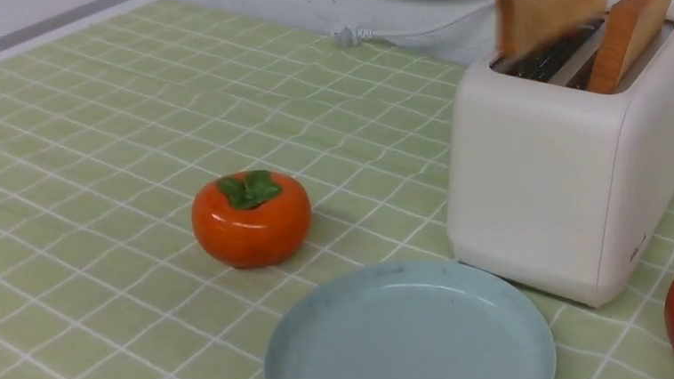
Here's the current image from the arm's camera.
- pixel [112, 147] z distance from camera (centimetres): 85
- pixel [176, 116] depth (centimetres): 90
- pixel [458, 137] depth (centimetres): 54
- measured depth of pixel [337, 272] (centimetres): 63
- pixel [132, 47] z-depth (centimetres): 110
